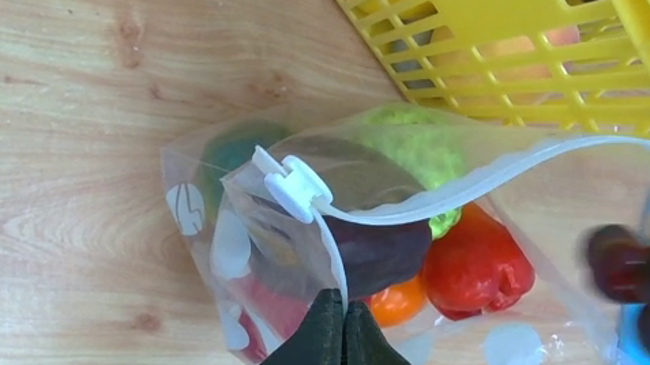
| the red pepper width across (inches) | 2.4 |
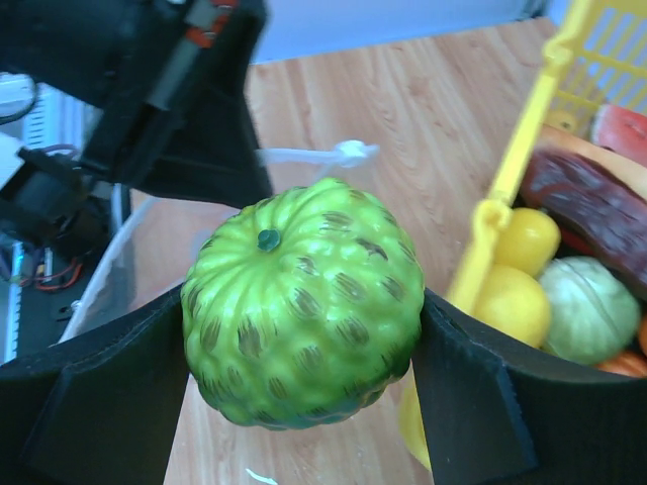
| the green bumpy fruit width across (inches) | 2.7 |
